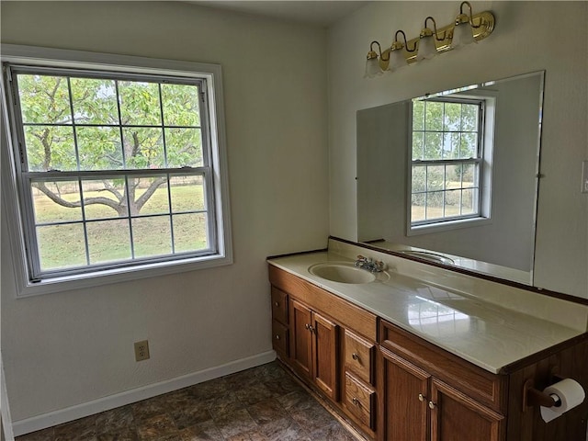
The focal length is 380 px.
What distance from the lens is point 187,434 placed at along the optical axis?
6.84ft

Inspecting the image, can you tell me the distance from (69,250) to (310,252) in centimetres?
158

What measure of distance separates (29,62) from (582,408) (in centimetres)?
299

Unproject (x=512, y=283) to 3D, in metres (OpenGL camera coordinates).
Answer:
(0.95, -0.27, -1.64)

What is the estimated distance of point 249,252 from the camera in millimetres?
2646

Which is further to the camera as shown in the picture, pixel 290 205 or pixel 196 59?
pixel 290 205

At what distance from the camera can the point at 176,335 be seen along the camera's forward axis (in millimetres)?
2477

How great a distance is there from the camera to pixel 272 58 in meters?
2.55

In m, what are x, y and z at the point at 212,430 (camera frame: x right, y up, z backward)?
(-0.46, -1.18, -2.11)

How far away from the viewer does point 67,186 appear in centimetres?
216

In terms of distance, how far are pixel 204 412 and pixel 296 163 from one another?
173cm

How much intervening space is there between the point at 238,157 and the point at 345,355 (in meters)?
1.41

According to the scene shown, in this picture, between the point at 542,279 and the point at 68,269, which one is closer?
the point at 542,279

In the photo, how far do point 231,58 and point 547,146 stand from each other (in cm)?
185

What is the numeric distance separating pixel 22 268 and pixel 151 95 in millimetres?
1219

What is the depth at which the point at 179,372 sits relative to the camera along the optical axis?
2.51m

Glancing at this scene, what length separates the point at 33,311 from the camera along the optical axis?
2.10 metres

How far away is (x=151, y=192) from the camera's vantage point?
2.38m

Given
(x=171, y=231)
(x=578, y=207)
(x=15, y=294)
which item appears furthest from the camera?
(x=171, y=231)

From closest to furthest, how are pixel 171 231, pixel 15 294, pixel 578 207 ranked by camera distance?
pixel 578 207, pixel 15 294, pixel 171 231

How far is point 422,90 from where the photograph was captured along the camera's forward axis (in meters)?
2.01

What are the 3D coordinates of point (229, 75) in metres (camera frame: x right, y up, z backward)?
(-0.42, 0.94, -2.43)
